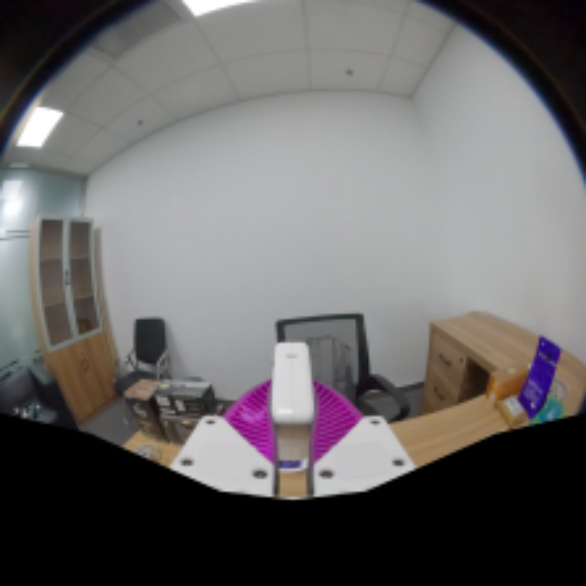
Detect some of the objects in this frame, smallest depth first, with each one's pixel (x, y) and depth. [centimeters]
- black cardboard box: [192, 396]; 39.0 cm
- wooden drawer cabinet: [451, 378]; 86.1 cm
- black chair: [349, 330]; 101.9 cm
- black chair: [150, 341]; 159.0 cm

